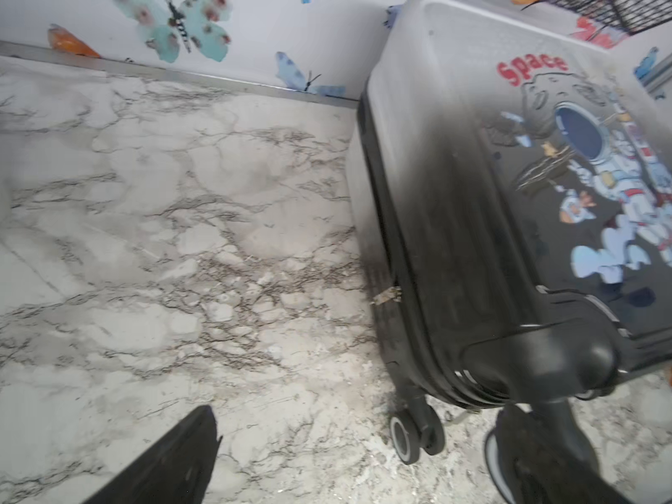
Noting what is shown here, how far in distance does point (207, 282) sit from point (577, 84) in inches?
18.01

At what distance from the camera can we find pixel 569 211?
0.203 m

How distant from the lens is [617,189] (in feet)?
0.745

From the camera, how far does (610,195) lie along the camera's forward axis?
22.2cm

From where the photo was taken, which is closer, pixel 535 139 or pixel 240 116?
pixel 535 139

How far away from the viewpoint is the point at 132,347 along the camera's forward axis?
1.059ft

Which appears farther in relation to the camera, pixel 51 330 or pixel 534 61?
pixel 51 330

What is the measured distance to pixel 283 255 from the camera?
40.2 centimetres

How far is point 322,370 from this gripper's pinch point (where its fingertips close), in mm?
289

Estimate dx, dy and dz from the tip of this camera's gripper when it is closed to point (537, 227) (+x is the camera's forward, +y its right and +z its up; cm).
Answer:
(9.6, 13.6, 6.8)

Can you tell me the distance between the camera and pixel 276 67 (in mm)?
473

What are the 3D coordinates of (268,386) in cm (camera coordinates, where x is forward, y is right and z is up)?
(34.5, -8.1, -15.3)

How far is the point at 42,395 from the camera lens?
292 millimetres

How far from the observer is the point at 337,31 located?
0.443 meters

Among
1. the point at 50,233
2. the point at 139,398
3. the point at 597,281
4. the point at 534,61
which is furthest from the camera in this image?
the point at 50,233

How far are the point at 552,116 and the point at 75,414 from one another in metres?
0.524

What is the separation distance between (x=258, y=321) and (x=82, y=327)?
0.180 m

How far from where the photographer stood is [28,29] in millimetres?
390

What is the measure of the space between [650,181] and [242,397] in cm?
46.4

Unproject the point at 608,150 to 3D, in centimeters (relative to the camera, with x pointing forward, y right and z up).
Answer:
(24.4, 24.8, 8.6)

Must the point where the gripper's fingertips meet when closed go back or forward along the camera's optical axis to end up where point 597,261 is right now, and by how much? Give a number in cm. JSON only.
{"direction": "forward", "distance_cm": 9.9}

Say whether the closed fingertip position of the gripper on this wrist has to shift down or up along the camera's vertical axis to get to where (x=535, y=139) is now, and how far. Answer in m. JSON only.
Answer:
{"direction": "up", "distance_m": 0.137}

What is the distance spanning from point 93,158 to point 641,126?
634 mm

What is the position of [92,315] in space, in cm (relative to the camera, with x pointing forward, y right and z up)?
(32.3, -26.7, -6.5)

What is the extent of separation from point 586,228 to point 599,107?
0.505ft

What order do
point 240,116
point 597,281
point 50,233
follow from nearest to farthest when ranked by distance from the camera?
point 597,281, point 50,233, point 240,116

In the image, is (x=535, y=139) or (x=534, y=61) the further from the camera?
(x=534, y=61)
